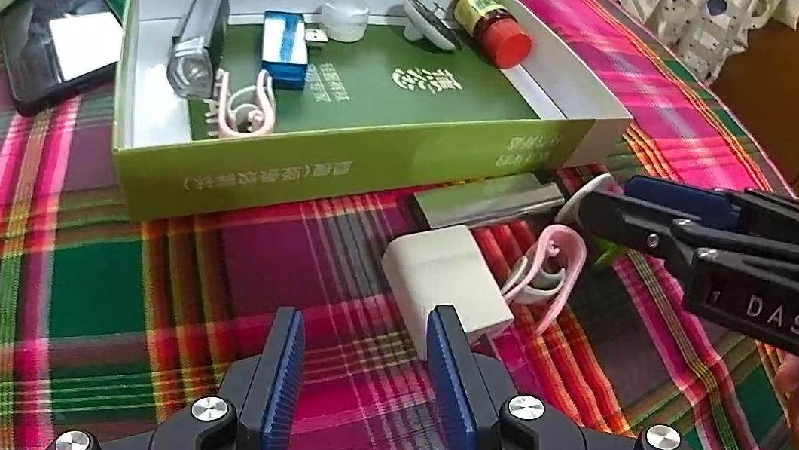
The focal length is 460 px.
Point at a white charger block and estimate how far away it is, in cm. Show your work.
Pixel: (436, 267)
Edges: (397, 305), (488, 269)
Size in the image = sqrt((488 - 397)^2 + (305 - 269)^2) = 98 px
Real size ≈ 3.4 cm
Depth = focal length * real size / size in the image = 460 * 3.4 / 98 = 16.0 cm
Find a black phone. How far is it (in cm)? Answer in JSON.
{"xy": [59, 35], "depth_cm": 21.4}
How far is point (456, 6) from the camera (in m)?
0.286
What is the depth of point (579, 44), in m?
0.333
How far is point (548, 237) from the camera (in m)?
0.172
